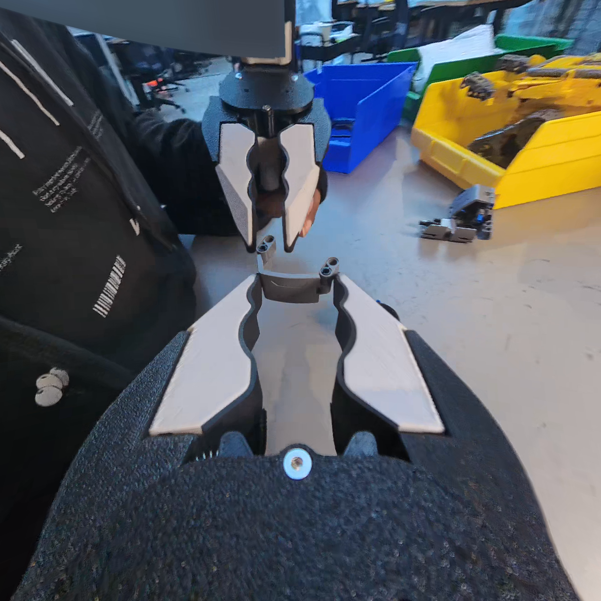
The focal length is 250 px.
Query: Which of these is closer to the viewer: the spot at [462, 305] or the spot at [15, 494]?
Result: spot at [15, 494]
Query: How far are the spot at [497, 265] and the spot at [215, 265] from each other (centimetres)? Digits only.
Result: 32.0
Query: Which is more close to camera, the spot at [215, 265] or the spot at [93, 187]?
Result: spot at [93, 187]
